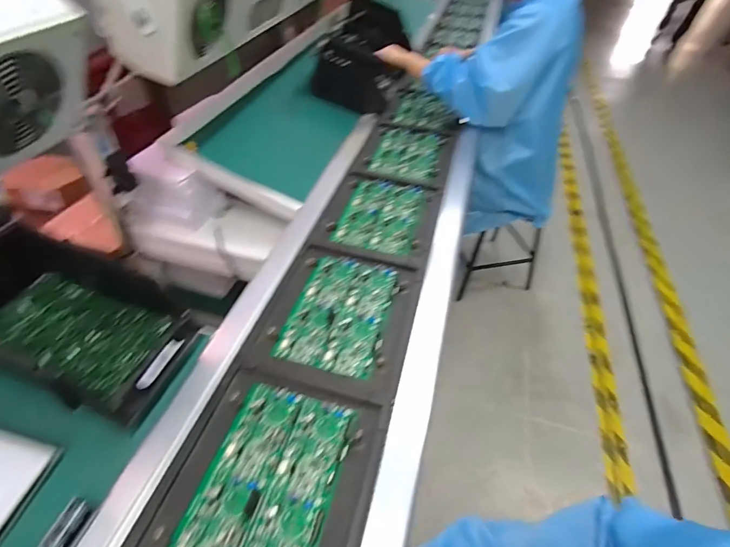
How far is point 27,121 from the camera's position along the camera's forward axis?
1.328 ft

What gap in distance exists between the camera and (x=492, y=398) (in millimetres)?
1394

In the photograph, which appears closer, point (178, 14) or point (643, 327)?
point (178, 14)

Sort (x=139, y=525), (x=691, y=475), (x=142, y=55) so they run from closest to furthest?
(x=139, y=525) → (x=142, y=55) → (x=691, y=475)

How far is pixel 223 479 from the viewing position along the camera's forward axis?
1.488 ft

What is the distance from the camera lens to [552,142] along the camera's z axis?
1.215 metres

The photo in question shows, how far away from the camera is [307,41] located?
1.464 m

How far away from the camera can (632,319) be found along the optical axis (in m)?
1.567

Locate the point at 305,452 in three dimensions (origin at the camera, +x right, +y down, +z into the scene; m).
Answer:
(-0.073, 0.220, 0.479)

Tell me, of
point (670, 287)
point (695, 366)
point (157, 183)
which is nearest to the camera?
point (157, 183)

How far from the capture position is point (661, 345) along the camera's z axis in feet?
4.902

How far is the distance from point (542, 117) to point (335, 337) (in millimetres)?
945

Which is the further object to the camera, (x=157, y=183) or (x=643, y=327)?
(x=643, y=327)

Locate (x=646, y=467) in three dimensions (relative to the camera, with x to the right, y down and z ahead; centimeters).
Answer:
(85.8, 59.1, 118.5)

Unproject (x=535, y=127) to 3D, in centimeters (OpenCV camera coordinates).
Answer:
(49.5, -42.4, 113.2)

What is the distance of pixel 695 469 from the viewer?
3.910ft

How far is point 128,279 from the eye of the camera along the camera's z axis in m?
0.540

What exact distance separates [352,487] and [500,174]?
3.452ft

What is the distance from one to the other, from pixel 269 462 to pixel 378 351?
208 millimetres

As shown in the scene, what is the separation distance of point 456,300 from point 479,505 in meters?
0.711

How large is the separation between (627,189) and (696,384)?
1243 mm

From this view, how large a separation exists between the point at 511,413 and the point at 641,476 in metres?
0.390

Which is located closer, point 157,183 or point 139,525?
point 139,525
